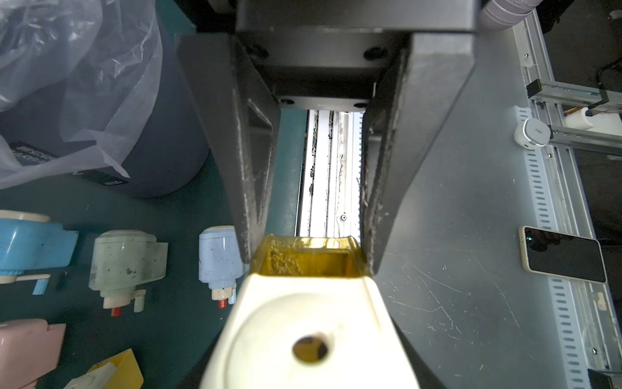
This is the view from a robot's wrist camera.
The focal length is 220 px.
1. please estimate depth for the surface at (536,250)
39.4 cm
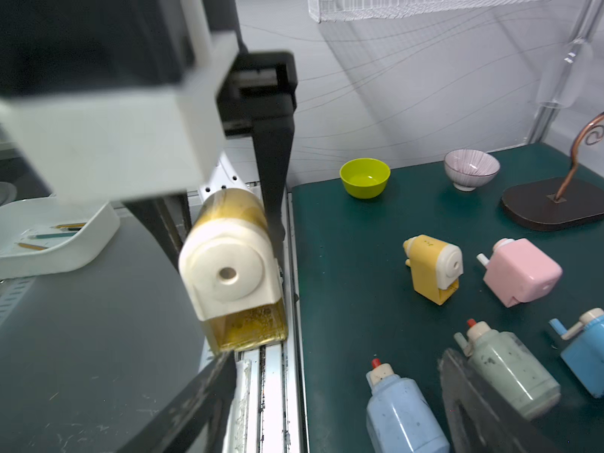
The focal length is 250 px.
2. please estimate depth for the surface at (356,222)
53.0 cm
